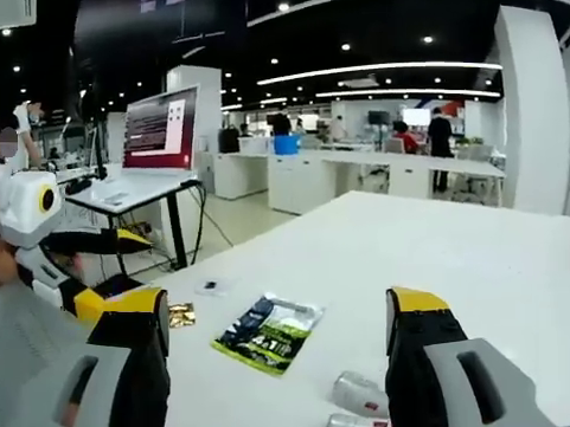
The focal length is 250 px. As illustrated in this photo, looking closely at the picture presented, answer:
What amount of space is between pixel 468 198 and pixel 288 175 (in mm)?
2883

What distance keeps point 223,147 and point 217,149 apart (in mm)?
393

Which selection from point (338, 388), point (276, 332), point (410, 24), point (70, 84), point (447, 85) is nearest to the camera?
point (338, 388)

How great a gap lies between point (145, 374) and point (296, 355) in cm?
28.8

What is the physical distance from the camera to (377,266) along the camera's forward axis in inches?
20.38

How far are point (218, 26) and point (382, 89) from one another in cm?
567.3

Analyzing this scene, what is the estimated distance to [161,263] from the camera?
191.7cm

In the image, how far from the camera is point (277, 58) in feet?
15.117

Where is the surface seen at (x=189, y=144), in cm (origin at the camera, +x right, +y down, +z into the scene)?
(-24.1, -16.9, 58.1)

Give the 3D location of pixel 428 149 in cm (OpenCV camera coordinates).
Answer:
(267.2, -110.7, 399.5)

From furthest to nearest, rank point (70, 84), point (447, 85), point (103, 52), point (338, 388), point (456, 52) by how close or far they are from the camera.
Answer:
point (447, 85) → point (456, 52) → point (70, 84) → point (103, 52) → point (338, 388)

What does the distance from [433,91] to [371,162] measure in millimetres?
4190

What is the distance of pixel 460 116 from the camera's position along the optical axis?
466.4 cm

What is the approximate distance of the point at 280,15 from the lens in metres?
2.833

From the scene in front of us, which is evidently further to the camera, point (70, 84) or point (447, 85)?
point (447, 85)

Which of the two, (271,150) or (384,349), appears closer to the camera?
(384,349)

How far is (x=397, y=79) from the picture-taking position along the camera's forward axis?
4884 mm

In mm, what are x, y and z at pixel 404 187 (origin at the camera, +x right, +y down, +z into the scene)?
(1152, -225, 2212)

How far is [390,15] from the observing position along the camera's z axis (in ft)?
8.122

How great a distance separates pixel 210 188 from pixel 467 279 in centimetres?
435.2

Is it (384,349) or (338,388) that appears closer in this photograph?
(338,388)

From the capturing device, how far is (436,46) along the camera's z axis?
3.068m

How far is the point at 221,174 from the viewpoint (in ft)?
12.824
